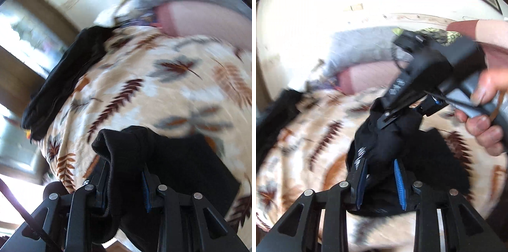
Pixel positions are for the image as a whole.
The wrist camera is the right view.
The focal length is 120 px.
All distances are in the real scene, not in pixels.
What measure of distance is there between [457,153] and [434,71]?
235 millimetres

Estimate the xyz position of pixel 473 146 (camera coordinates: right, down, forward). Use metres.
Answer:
(0.243, 0.053, 0.246)

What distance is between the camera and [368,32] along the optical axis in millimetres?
666

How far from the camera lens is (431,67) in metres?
0.085

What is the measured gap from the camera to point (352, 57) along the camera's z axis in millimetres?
637

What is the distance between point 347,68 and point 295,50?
657mm

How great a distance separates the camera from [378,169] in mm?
139

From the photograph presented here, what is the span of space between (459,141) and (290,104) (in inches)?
32.98

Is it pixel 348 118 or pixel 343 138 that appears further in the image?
pixel 348 118

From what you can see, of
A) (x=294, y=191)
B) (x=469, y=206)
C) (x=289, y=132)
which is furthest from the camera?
(x=289, y=132)

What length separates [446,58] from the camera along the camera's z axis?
0.267 feet

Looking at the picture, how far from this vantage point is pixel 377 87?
27.73 inches

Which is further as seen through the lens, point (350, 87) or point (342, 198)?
point (350, 87)

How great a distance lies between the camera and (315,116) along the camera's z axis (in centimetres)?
45.0

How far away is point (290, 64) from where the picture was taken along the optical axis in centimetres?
77.5

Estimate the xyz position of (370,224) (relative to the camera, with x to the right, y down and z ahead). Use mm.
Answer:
(-20, 176, 160)

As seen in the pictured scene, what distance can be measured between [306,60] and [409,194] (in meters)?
1.198
